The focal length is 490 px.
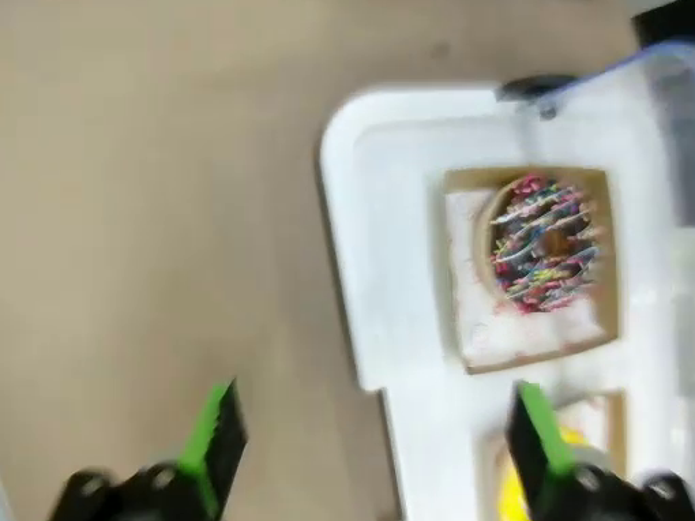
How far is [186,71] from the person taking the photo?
0.940ft

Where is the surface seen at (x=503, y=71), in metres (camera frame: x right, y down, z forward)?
(0.120, -0.146, 0.350)

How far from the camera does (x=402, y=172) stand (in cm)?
31.4

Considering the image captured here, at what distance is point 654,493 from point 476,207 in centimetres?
26.5

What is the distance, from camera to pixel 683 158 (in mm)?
381

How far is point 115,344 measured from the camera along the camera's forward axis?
0.887ft

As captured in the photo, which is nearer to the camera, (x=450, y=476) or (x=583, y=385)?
(x=450, y=476)

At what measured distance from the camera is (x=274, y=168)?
0.300 metres

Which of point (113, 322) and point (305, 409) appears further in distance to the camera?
point (305, 409)

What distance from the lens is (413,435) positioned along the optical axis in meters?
0.312

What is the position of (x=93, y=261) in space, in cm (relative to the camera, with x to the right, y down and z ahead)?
(-15.2, 0.1, 26.9)

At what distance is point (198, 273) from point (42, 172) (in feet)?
0.390

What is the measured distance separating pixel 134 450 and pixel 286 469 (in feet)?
0.320

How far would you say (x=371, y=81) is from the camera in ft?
1.049

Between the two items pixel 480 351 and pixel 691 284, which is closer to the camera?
pixel 480 351

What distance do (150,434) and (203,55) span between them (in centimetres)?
24.0

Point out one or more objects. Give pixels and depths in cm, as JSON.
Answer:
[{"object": "sprinkled donut", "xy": [545, 244], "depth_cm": 30.7}]

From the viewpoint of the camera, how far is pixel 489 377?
33.0 cm
